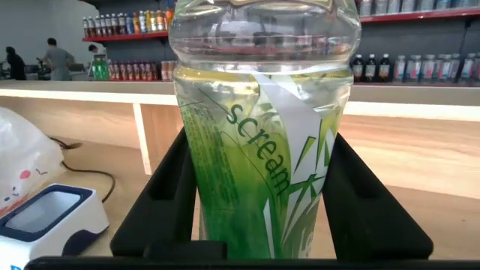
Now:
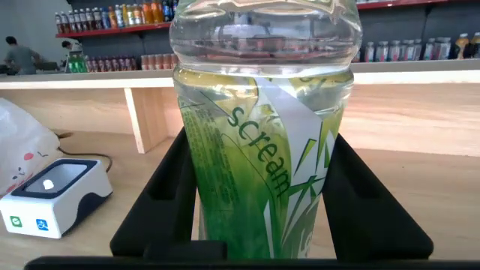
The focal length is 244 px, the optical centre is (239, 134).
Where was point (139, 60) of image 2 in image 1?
[159, 65]
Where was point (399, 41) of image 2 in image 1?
[434, 55]
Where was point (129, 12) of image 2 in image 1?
[152, 18]
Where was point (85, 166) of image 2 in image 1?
[79, 197]
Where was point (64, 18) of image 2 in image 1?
[90, 23]
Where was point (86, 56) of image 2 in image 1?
[109, 60]
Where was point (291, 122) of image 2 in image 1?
moved
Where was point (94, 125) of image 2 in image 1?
[103, 137]
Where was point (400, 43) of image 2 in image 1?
[434, 57]
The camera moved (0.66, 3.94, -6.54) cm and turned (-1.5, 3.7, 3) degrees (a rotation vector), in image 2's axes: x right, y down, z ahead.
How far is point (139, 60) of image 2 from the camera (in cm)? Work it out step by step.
Same point in image 1: (159, 65)
Lens distortion: small
With the camera's turn undone = (159, 65) rotated by (1.5, -3.7, -3) degrees = (137, 61)
Parallax in x = 137 - 139 = -2 px, too small to triangulate
Depth ≈ 233.4 cm
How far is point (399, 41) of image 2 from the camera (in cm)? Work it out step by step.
Same point in image 1: (434, 55)
Lens distortion: small
With the camera's turn undone = (434, 55) rotated by (1.5, -3.7, -3) degrees = (407, 42)
Parallax in x = 407 - 399 = 8 px, too small to triangulate
Depth ≈ 169.2 cm
